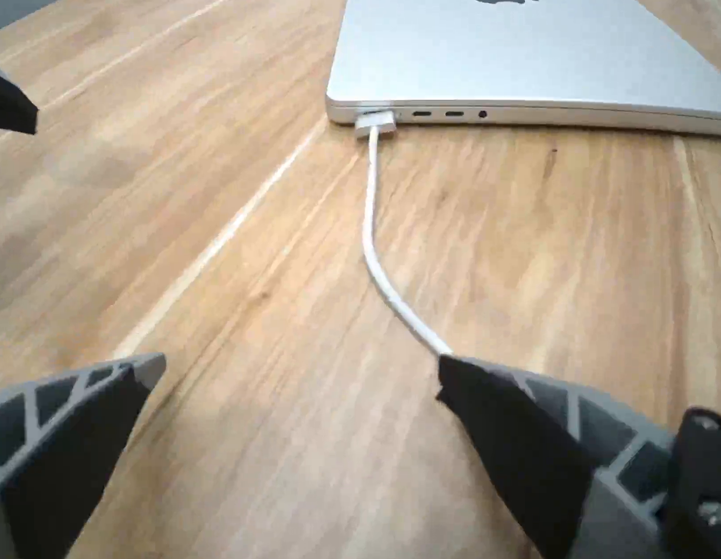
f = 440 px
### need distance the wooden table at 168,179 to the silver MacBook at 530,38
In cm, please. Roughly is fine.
Roughly 22 centimeters.

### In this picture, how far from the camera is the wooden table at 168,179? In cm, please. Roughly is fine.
Roughly 19 centimeters.

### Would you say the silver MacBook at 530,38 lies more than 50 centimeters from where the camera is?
No.

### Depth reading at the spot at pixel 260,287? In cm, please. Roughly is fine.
Roughly 15 centimeters.

